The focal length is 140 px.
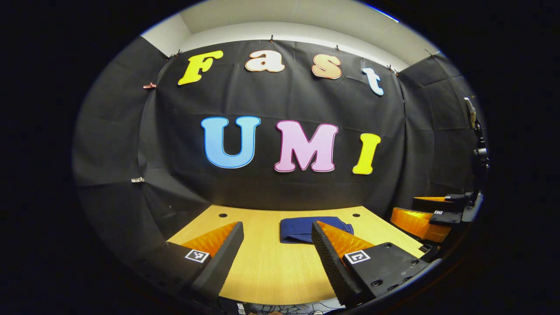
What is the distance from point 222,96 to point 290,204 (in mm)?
847

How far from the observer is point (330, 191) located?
85.3 centimetres

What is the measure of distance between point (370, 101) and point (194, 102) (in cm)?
110.6

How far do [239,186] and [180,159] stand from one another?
0.42 m

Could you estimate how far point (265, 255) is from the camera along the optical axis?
47.6 cm

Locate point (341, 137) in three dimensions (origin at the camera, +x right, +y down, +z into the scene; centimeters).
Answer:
(36.9, -15.0, 76.4)

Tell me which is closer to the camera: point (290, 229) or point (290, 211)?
point (290, 229)

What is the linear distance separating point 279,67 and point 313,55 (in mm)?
259

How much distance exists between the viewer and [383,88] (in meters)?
0.69

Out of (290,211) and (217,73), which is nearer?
(217,73)

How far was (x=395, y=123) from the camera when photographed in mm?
751

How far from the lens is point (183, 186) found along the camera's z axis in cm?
77.6

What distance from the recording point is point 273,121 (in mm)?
717

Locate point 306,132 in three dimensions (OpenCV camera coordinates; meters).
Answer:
(0.146, -0.169, 0.743)

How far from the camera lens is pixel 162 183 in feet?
2.26

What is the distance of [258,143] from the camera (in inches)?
29.15

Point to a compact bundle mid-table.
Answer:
(262, 271)
